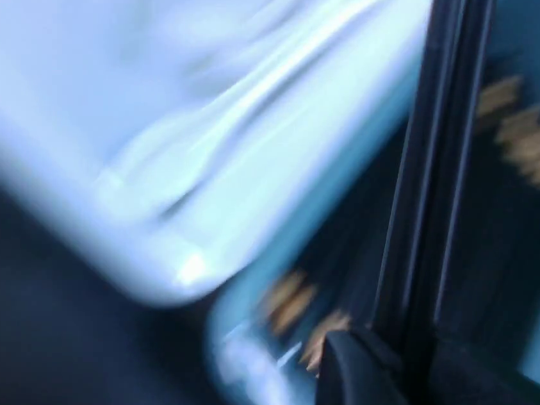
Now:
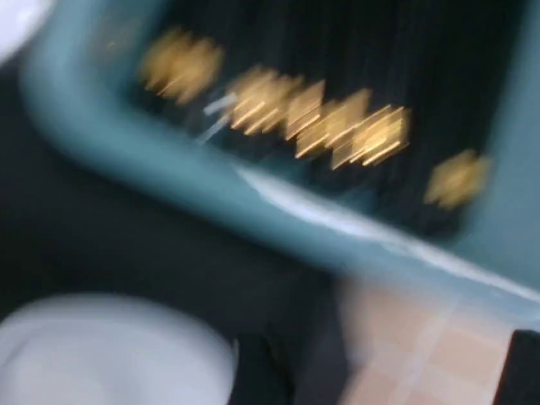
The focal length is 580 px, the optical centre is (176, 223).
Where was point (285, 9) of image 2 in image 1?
[369, 271]
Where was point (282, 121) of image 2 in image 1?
hidden
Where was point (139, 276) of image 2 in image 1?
out of view
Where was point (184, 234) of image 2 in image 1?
out of view
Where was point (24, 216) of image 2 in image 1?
[127, 400]
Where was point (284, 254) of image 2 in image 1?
out of view
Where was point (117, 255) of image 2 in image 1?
out of view
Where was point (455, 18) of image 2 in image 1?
[491, 308]
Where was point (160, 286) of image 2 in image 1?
out of view
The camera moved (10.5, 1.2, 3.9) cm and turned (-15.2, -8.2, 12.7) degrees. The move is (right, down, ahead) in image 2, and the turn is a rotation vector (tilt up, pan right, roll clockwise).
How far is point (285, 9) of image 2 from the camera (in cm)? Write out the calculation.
In image 1: (369, 271)
Lens distortion: small
Corrected for the turn = (369, 271) rotated by (15.2, 8.2, -12.7) degrees = (461, 57)
Disparity in x = 461 - 285 = 176 px
Pixels from centre = 461 - 176 = 285 px
Depth = (focal length × move right - pixels from centre × move ahead) / disparity = (580 × 10.5 - 285 × 3.9) / 176 = (6090 - 1111.5) / 176 = 4978.5 / 176 = 28.3 cm
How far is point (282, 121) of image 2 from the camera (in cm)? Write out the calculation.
In image 1: hidden, so can't triangulate
Depth by eye ≈ 28.4 cm
